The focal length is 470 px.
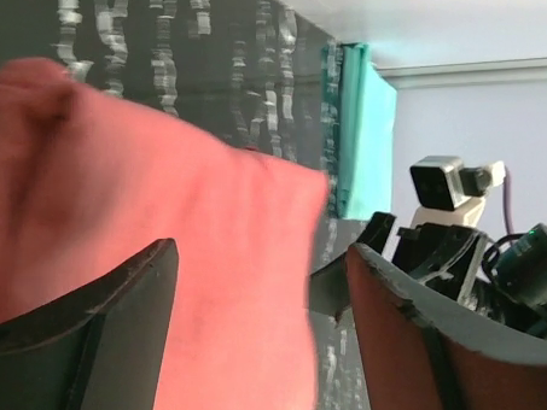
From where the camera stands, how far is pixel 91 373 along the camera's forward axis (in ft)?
0.266

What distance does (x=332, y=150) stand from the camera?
506 millimetres

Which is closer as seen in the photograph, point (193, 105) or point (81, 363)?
point (81, 363)

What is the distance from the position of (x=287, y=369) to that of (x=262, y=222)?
91 millimetres

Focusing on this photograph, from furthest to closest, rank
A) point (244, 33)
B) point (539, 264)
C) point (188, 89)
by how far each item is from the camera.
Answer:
point (539, 264)
point (244, 33)
point (188, 89)

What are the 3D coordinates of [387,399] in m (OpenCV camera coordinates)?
(0.026, 0.044, 0.107)

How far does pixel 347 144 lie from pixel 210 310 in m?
0.370

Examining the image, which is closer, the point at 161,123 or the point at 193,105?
the point at 161,123

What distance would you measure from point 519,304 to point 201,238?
303 millimetres

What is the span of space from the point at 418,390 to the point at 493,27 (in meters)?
0.473

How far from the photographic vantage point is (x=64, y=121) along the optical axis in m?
0.122

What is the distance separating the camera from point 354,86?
1.741ft

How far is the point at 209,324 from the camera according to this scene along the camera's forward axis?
0.647 ft

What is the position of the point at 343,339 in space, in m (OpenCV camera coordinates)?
(0.085, 0.164, 0.578)

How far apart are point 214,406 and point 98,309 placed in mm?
130

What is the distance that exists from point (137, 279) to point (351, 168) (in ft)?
1.472

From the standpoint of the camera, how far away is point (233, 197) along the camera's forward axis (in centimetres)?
21.9

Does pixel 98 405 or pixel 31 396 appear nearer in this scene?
pixel 31 396

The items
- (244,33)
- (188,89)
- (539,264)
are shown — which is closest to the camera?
(188,89)

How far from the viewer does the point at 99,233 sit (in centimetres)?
14.2

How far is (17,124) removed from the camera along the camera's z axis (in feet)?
0.412

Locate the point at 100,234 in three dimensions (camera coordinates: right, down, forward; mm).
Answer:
(-53, 9, 143)

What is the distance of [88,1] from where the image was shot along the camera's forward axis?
179 mm
